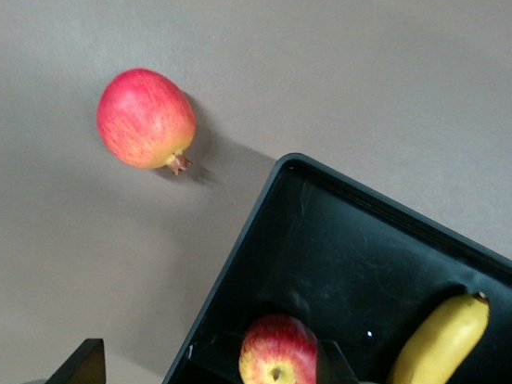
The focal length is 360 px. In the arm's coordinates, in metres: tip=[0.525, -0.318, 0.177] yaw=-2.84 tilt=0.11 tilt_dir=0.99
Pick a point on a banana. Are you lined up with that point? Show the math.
Banana: at (440, 348)
Spot straight below the gripper: (238, 258)
Offset right in the picture ≈ 0.174 m
Offset up in the picture ≈ -0.068 m
Picture right, in the arm's axes = (cos(yaw), sin(yaw)) = (cos(-2.84), sin(-2.84)) = (-0.955, -0.297)
Picture up, in the arm's axes = (-sin(yaw), cos(yaw)) = (0.297, -0.955)
Move = offset right · picture right + offset up · picture up = 0.174 · (-0.955, -0.297) + (-0.068) · (0.297, -0.955) = (-0.186, 0.013) m
New position = tip + move = (0.525, -0.318) + (-0.186, 0.013) = (0.339, -0.305) m
Distance to move = √((-0.186)² + 0.013²) = 0.186 m
Lined up (within 0.02 m)? 0.186 ≥ 0.02, so no
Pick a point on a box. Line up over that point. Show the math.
Box: at (378, 267)
Spot straight below the gripper: (238, 258)
Offset right in the picture ≈ 0.131 m
Offset up in the picture ≈ -0.008 m
Picture right, in the arm's axes = (cos(yaw), sin(yaw)) = (cos(-2.84), sin(-2.84)) = (-0.955, -0.297)
Picture up, in the arm's axes = (-sin(yaw), cos(yaw)) = (0.297, -0.955)
Move = offset right · picture right + offset up · picture up = 0.131 · (-0.955, -0.297) + (-0.008) · (0.297, -0.955) = (-0.127, -0.031) m
New position = tip + move = (0.525, -0.318) + (-0.127, -0.031) = (0.398, -0.349) m
Distance to move = √((-0.127)² + (-0.031)²) = 0.131 m
Lined up before the move (within 0.02 m)? 0.131 ≥ 0.02, so no
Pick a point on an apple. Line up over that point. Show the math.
Apple: at (279, 359)
Spot straight below the gripper: (238, 258)
Offset right in the picture ≈ 0.037 m
Offset up in the picture ≈ -0.067 m
Picture right, in the arm's axes = (cos(yaw), sin(yaw)) = (cos(-2.84), sin(-2.84)) = (-0.955, -0.297)
Picture up, in the arm's axes = (-sin(yaw), cos(yaw)) = (0.297, -0.955)
Move = offset right · picture right + offset up · picture up = 0.037 · (-0.955, -0.297) + (-0.067) · (0.297, -0.955) = (-0.055, 0.053) m
New position = tip + move = (0.525, -0.318) + (-0.055, 0.053) = (0.470, -0.265) m
Distance to move = √((-0.055)² + 0.053²) = 0.076 m
Lined up before the move (within 0.02 m)? 0.076 ≥ 0.02, so no
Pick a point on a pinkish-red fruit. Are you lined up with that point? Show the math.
Pinkish-red fruit: at (146, 118)
Spot straight below the gripper: (238, 258)
Offset right in the picture ≈ -0.060 m
Offset up in the picture ≈ 0.123 m
Picture right, in the arm's axes = (cos(yaw), sin(yaw)) = (cos(-2.84), sin(-2.84)) = (-0.955, -0.297)
Picture up, in the arm's axes = (-sin(yaw), cos(yaw)) = (0.297, -0.955)
Move = offset right · picture right + offset up · picture up = -0.060 · (-0.955, -0.297) + 0.123 · (0.297, -0.955) = (0.094, -0.100) m
New position = tip + move = (0.525, -0.318) + (0.094, -0.100) = (0.619, -0.418) m
Distance to move = √(0.094² + (-0.100)²) = 0.137 m
Lined up (within 0.02 m)? 0.137 ≥ 0.02, so no
